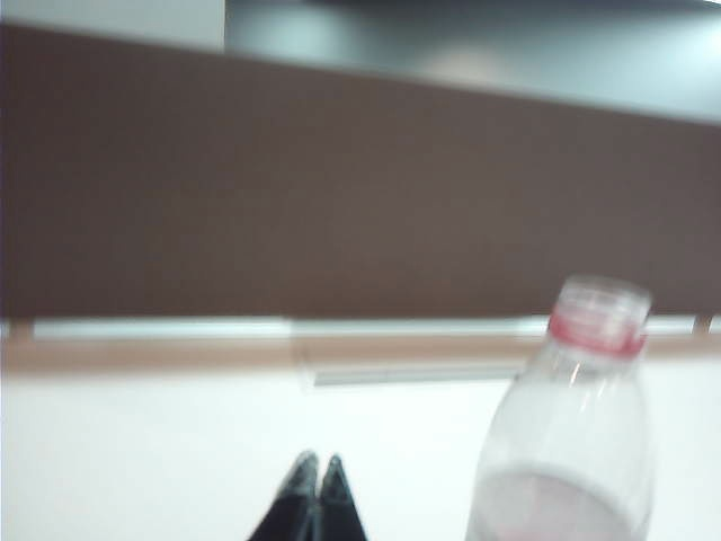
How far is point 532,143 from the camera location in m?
0.657

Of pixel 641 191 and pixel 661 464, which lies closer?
pixel 661 464

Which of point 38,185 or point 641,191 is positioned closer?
point 38,185

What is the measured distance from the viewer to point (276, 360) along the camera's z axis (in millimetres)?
602

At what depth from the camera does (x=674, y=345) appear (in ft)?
2.572

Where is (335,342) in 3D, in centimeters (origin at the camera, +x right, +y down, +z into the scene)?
(-4.6, 9.2, 66.9)

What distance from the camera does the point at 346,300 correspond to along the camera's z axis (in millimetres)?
682

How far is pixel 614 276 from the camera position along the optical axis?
767 millimetres

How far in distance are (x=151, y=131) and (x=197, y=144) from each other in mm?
48

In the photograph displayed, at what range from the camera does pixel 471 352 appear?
68.0 centimetres

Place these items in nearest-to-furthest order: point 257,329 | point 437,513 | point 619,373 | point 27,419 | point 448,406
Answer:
point 619,373 → point 437,513 → point 27,419 → point 448,406 → point 257,329

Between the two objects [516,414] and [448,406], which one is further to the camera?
[448,406]

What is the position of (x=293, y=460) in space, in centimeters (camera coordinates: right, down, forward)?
(-6.4, 15.8, 42.9)

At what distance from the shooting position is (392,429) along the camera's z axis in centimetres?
48.5

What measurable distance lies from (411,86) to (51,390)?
1.630 feet

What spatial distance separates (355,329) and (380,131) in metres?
0.267

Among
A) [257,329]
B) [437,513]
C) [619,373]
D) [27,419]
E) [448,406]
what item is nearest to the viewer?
[619,373]

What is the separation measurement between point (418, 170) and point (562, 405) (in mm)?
486

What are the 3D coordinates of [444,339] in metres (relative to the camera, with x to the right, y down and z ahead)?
(0.104, 0.095, 0.714)

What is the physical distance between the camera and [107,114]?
538 mm

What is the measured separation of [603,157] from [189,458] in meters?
0.613

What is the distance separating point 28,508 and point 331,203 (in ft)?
1.363

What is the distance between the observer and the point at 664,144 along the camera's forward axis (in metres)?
0.701
